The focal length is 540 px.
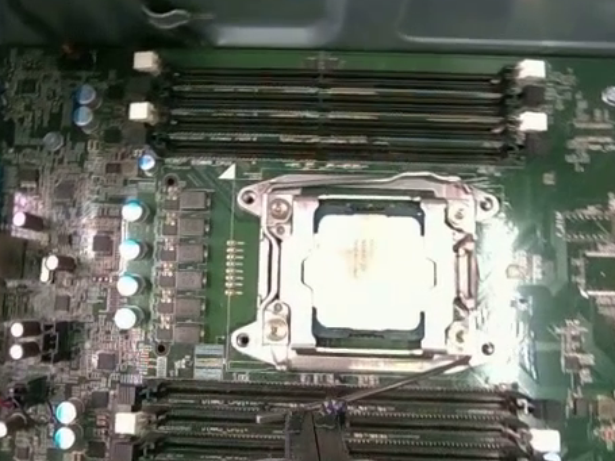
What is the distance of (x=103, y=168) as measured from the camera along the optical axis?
8.48 inches

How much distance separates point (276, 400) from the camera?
0.20 metres

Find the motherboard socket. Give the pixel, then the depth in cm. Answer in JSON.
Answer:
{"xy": [271, 279], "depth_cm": 21.0}

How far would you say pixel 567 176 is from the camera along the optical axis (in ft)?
0.72

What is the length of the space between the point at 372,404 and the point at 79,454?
115 millimetres

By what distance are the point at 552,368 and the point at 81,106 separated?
0.21 meters

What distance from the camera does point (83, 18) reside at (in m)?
0.20

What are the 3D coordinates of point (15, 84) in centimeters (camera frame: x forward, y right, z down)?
(21.8, -12.3, -6.2)

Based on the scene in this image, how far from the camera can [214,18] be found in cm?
20.6

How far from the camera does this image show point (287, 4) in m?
0.20

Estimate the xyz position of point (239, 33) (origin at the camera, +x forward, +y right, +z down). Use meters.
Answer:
(0.217, -0.028, -0.081)

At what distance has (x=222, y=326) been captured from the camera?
21.0 centimetres

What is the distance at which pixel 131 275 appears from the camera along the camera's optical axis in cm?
20.8

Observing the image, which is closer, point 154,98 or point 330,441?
point 330,441

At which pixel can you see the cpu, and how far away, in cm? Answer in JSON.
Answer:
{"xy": [376, 276], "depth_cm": 20.6}

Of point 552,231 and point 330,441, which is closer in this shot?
point 330,441

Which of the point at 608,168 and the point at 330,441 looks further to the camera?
the point at 608,168

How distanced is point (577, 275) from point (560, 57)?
90 millimetres

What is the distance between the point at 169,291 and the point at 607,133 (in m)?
0.19
